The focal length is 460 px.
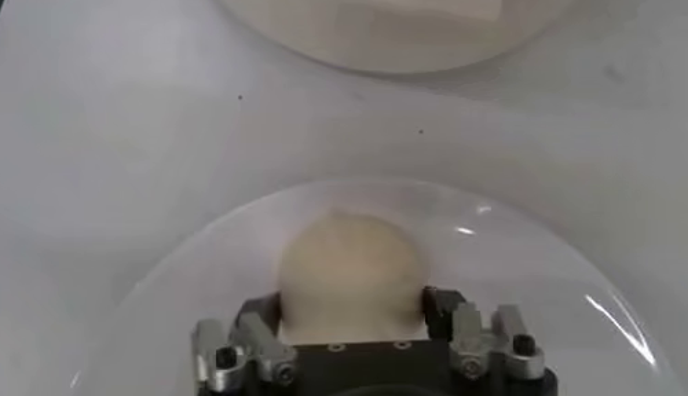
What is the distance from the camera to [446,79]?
0.935 ft

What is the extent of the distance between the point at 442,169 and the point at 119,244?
7.44 inches

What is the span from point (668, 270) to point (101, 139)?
0.339 meters

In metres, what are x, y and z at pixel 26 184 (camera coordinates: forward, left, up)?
(0.252, 0.180, 0.007)

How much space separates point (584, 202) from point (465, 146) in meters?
0.077

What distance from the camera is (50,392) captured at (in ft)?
0.756

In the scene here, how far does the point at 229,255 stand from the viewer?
23.6cm

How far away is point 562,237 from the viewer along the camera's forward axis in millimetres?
267

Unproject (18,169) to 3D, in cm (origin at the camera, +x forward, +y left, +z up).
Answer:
(25.3, 18.6, 1.6)

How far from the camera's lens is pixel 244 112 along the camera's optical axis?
0.271m

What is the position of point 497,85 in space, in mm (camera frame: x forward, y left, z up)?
(287, -96, 70)

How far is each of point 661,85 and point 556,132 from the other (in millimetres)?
79

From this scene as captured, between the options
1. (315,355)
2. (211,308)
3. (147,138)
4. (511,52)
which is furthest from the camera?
(511,52)

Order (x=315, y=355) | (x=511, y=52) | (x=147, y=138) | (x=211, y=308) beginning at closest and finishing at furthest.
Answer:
(x=315, y=355) → (x=211, y=308) → (x=147, y=138) → (x=511, y=52)

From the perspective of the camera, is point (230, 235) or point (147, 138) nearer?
point (230, 235)

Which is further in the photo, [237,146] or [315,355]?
[237,146]

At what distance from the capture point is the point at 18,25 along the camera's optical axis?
27.1cm

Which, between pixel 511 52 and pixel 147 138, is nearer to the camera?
pixel 147 138

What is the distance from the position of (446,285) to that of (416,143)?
0.085 metres

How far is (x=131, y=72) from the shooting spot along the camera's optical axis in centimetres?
27.1

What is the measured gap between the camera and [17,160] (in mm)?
254

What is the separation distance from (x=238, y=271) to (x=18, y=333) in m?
0.122

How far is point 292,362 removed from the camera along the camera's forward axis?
5.79 inches
